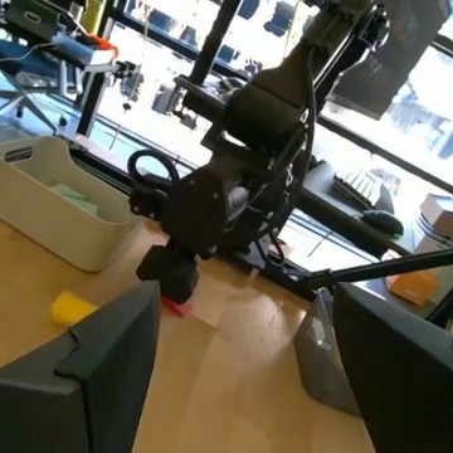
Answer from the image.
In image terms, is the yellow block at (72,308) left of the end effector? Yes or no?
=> yes
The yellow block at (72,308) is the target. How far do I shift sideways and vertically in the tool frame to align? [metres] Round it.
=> Move the gripper 0.16 m left and 0.18 m down.
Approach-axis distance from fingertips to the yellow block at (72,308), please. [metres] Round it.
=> 0.29 m or so.
